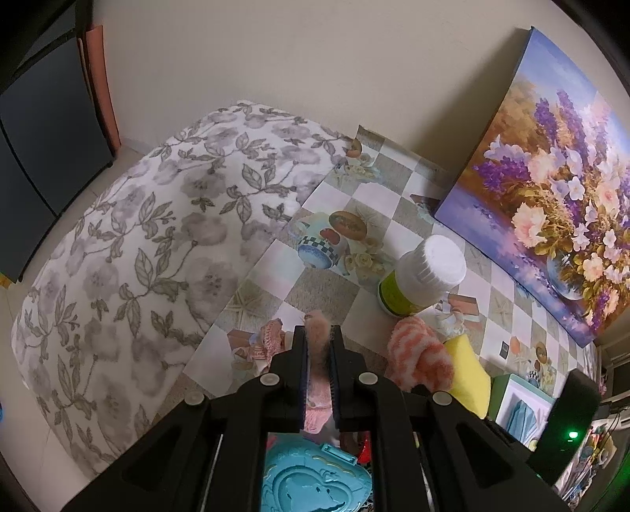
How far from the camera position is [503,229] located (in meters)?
0.30

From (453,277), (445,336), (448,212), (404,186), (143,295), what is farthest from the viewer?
(404,186)

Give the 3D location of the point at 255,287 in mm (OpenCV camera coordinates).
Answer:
(-64, 19, 257)

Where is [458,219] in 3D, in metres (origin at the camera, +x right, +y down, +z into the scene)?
(0.232, -0.082, 0.333)

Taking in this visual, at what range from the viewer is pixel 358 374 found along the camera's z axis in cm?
7.9

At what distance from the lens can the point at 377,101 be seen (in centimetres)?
35.2

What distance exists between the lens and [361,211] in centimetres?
33.2

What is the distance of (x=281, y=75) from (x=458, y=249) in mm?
476

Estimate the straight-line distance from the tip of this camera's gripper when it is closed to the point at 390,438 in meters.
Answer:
0.08

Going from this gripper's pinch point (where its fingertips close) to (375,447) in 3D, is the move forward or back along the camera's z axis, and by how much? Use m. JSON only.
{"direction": "back", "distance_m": 0.080}

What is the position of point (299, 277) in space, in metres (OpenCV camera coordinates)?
(-0.016, 0.007, 0.271)

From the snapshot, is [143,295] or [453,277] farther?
[143,295]

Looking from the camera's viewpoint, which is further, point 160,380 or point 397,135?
point 397,135

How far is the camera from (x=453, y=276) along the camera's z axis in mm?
182

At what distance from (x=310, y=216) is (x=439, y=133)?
0.29 metres

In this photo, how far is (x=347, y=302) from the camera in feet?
0.88

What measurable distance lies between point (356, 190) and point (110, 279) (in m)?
0.37

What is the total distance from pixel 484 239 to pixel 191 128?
0.57 metres

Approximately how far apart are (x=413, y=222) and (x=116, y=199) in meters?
0.47

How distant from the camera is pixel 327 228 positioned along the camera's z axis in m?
0.31

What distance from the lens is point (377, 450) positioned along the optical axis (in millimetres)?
49

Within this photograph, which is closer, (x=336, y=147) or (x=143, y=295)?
(x=143, y=295)

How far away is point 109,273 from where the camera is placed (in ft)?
0.75

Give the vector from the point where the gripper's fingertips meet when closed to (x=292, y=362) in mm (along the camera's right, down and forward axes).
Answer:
(-8, 1, -42)

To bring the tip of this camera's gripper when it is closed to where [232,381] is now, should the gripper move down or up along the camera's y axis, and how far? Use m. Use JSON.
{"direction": "down", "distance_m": 0.073}

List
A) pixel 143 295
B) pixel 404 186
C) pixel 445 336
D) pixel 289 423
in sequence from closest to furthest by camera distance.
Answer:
1. pixel 289 423
2. pixel 143 295
3. pixel 445 336
4. pixel 404 186

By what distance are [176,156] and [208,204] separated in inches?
5.75
